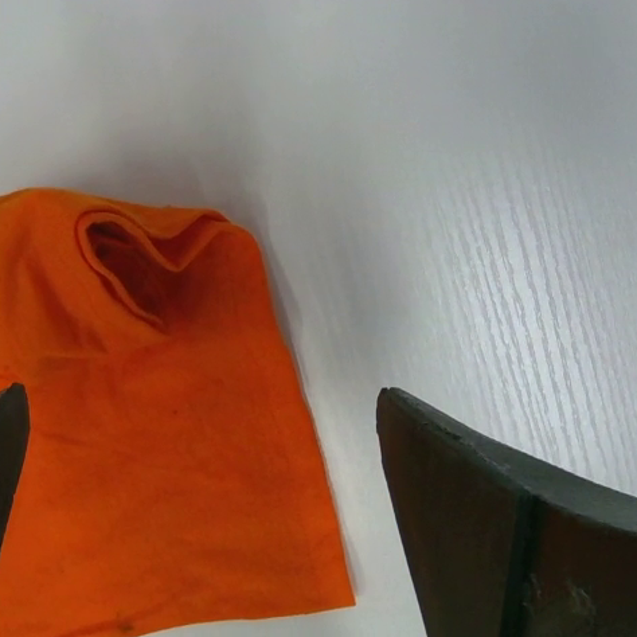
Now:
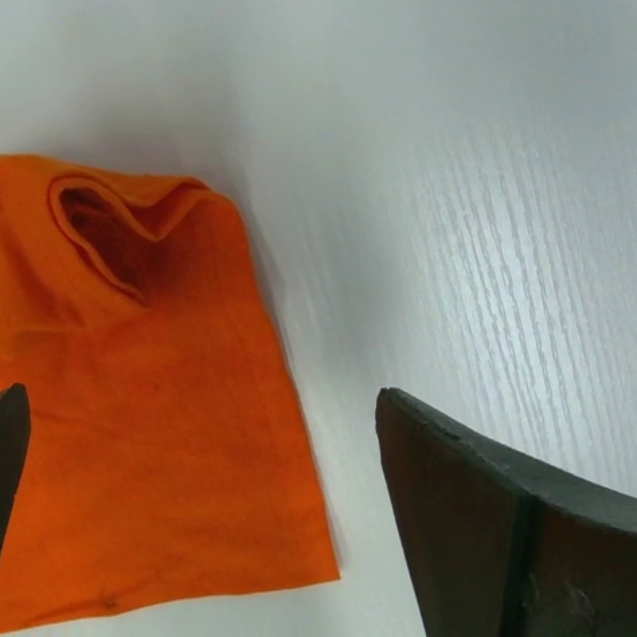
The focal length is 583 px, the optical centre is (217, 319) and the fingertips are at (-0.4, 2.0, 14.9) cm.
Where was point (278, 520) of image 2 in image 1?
[293, 544]
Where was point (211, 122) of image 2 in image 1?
[229, 152]
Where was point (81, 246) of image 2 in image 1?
[104, 276]
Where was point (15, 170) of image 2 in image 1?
[43, 203]
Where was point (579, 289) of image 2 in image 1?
[591, 319]
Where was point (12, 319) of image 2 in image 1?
[36, 345]
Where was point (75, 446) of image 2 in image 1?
[94, 469]
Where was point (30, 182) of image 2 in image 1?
[57, 214]
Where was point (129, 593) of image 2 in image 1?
[145, 616]
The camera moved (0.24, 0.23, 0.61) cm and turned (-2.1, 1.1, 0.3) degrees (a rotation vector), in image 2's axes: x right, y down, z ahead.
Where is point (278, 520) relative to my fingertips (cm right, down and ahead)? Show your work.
Same point in image 1: (293, 544)
Lens distortion: small
Corrected for the turn = (293, 544) rotated by (2.1, -1.1, -0.3) degrees = (282, 519)
Shift in x = 282 - 278 = 4 px, too small to triangulate
Estimated depth: about 24.0 cm
Right of the camera = (x - centre x) * depth / focal length = (278 - 217) * 24.0 / 583 = 2.5 cm
Down from the camera = (y - centre y) * depth / focal length = (520 - 319) * 24.0 / 583 = 8.3 cm
Offset = (right, down, depth) - fingertips = (2.5, 8.3, 24.0) - (-0.4, 2.0, 14.9) = (2.9, 6.3, 9.1) cm
If I closed now, would that point be between the fingertips? no
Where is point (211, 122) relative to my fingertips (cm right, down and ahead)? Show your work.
Same point in image 1: (229, 152)
Lens distortion: small
Corrected for the turn = (229, 152) rotated by (2.1, -1.1, -0.3) degrees = (217, 129)
Shift in y = 129 - 122 = 7 px, too small to triangulate
Estimated depth: about 22.0 cm
Right of the camera = (x - centre x) * depth / focal length = (211 - 217) * 22.0 / 583 = -0.2 cm
Down from the camera = (y - centre y) * depth / focal length = (122 - 319) * 22.0 / 583 = -7.4 cm
Offset = (right, down, depth) - fingertips = (-0.2, -7.4, 22.0) - (-0.4, 2.0, 14.9) = (0.2, -9.4, 7.1) cm
If I closed now, would that point be between the fingertips? no
